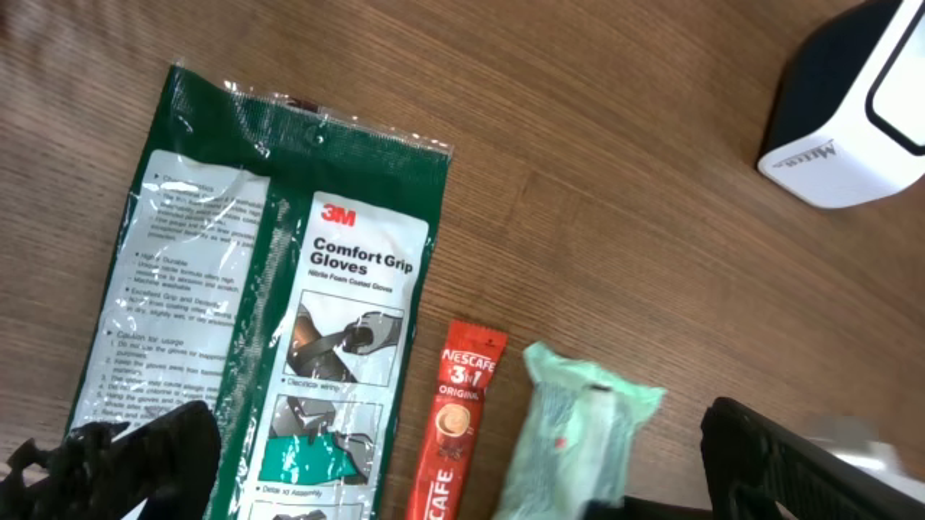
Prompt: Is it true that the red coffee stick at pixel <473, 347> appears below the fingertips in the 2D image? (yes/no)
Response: no

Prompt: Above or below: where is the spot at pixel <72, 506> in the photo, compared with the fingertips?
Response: below

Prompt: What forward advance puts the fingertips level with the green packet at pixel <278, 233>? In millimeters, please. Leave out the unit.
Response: 125

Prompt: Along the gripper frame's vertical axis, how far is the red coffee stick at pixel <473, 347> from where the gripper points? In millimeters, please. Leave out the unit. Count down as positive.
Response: 77

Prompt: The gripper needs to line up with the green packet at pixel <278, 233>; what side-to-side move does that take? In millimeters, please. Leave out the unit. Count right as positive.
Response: -84

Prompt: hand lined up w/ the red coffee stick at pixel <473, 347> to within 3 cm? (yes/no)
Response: no

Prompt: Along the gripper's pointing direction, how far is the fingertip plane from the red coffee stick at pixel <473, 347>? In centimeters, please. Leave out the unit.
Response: 13.1

